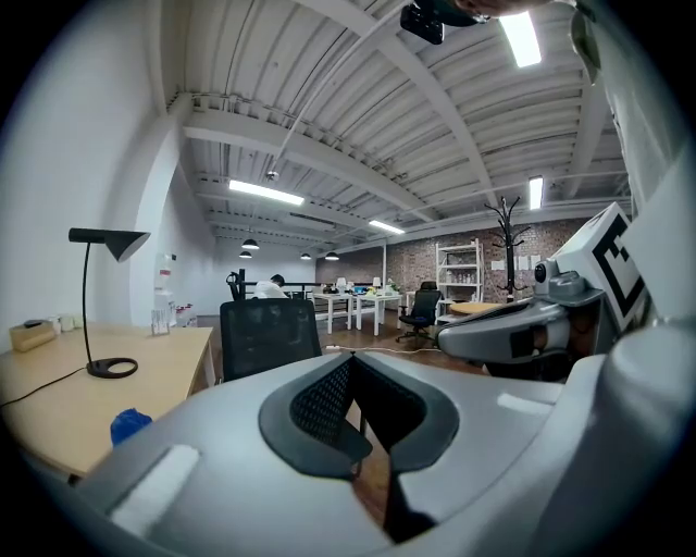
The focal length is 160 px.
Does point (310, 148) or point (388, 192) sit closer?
point (310, 148)

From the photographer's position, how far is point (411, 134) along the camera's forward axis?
1.723 metres

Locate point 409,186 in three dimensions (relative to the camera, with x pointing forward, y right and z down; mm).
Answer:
(3089, 1257, -1854)

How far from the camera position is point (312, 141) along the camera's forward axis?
6.166ft

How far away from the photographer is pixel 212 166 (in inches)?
84.41

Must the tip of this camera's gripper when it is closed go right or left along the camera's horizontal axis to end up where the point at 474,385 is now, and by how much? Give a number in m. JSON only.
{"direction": "right", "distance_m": 0.049}

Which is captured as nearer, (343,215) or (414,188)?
(414,188)

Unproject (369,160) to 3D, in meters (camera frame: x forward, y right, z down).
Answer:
(2.397, 0.330, -1.903)

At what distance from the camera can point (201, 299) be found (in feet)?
11.817

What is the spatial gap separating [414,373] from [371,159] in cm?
303.3

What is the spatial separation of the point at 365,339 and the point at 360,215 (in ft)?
12.082

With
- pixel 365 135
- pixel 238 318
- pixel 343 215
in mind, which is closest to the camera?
pixel 238 318

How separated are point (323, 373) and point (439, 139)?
9.207ft

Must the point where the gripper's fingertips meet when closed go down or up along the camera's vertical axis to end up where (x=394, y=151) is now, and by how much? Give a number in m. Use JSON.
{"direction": "up", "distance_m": 1.942}

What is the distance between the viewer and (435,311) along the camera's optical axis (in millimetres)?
2673

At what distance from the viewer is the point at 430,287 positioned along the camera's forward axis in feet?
10.280

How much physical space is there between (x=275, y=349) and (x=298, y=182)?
331.3 cm

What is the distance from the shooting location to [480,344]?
0.092m

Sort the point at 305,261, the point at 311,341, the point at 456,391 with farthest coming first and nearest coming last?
the point at 305,261
the point at 311,341
the point at 456,391

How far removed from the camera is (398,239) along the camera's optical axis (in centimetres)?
564.5

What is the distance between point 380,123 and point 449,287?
13.103 feet

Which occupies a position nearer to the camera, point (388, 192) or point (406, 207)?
point (388, 192)

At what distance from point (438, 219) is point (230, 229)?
6601 mm

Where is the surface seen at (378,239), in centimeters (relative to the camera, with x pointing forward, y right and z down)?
(606.7, 112.0, -133.1)

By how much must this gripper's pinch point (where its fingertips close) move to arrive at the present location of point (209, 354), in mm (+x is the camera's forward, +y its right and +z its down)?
(693, -901, 452)

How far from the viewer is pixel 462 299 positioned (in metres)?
3.679

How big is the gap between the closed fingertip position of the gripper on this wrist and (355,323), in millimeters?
3975
